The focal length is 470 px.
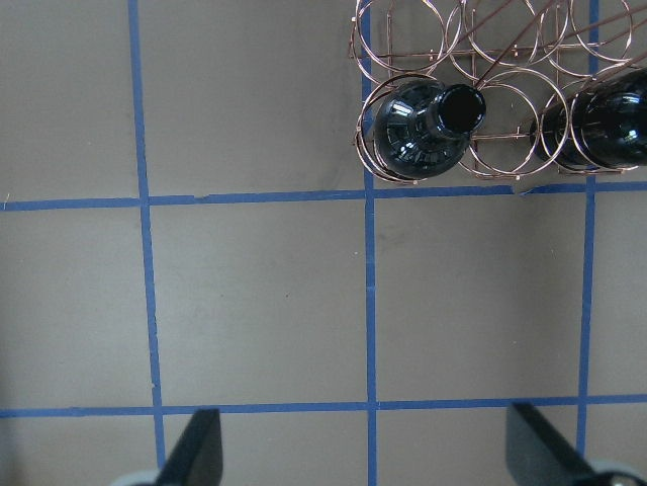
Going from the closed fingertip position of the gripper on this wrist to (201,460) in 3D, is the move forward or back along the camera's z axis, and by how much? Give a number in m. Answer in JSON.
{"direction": "back", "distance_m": 0.037}

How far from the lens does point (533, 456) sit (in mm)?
126

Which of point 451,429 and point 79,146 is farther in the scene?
point 451,429

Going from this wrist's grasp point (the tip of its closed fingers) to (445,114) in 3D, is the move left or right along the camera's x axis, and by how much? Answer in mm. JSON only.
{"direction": "right", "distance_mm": 50}

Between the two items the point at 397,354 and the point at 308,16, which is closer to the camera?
the point at 308,16

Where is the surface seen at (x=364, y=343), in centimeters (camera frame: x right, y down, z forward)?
(3.9, 11.7, 52.5)

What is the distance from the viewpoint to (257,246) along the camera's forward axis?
1.686 feet

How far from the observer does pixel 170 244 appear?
0.515m

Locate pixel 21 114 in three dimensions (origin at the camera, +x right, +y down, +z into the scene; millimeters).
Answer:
(-332, -134, 500)

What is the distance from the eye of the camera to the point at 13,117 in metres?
0.501

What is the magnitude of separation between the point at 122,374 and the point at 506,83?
0.531 metres

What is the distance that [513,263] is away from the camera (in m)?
0.513

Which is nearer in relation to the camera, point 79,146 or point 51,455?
point 79,146

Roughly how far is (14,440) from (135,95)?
1.396 feet

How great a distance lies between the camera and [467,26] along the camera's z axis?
0.486 metres

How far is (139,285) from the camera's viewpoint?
52.0 centimetres

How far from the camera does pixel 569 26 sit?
1.589ft

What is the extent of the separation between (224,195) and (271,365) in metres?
0.197

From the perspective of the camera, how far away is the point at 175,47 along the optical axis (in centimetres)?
49.0

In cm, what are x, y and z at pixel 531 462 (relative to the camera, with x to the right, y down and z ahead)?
(5.5, 6.1, 12.7)

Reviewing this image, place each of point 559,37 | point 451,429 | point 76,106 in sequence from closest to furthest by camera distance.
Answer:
point 559,37
point 76,106
point 451,429

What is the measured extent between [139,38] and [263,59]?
132 mm

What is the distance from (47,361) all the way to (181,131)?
1.004 ft

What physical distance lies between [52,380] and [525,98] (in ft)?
1.960

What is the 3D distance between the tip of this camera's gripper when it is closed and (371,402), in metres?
0.396

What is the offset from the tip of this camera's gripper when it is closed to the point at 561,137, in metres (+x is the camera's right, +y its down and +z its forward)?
(0.191, -0.150, 0.247)

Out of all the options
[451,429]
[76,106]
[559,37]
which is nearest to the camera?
[559,37]
